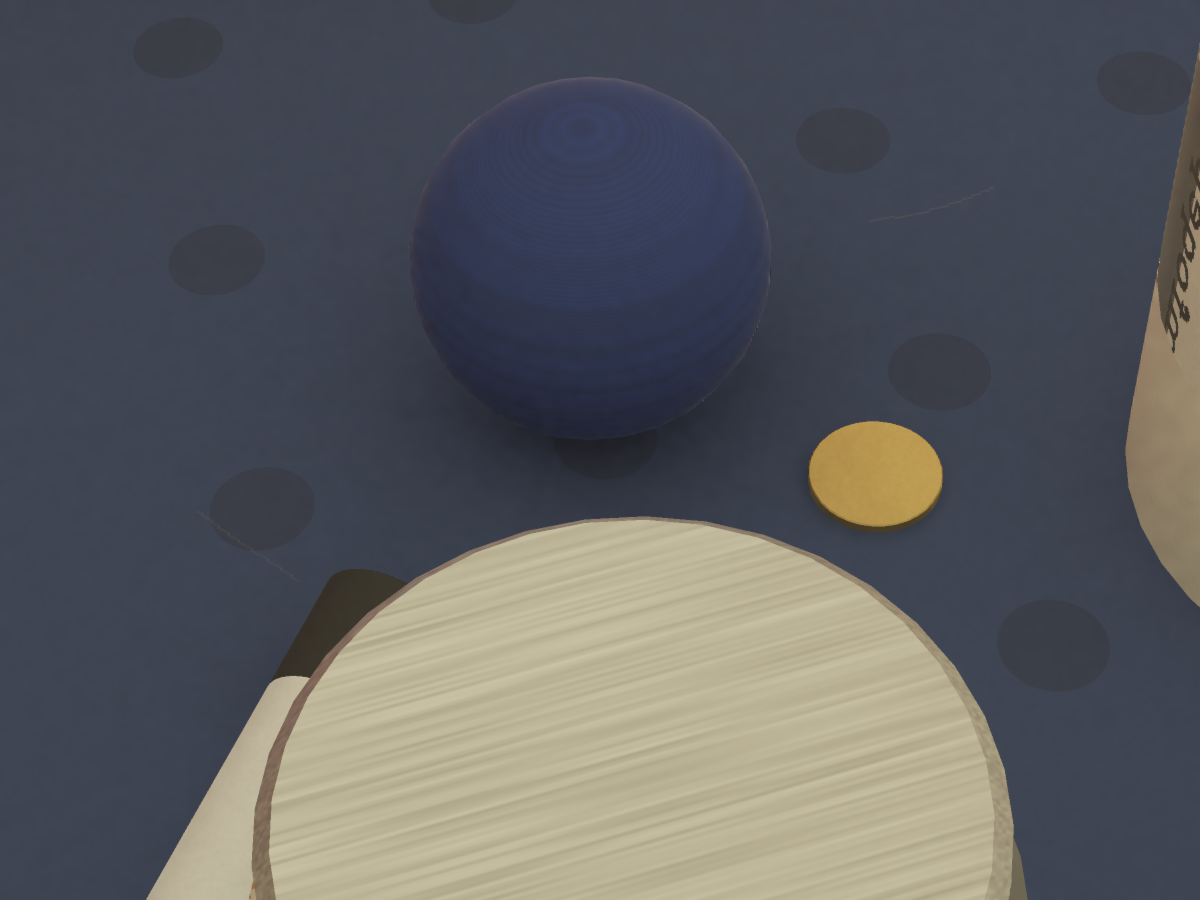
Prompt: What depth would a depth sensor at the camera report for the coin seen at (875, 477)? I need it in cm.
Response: approx. 40.4 cm

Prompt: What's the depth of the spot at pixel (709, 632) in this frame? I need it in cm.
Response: approx. 26.2 cm

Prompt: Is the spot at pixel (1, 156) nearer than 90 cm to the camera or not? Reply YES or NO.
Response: YES

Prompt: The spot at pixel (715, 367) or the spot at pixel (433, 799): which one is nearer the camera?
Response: the spot at pixel (433, 799)

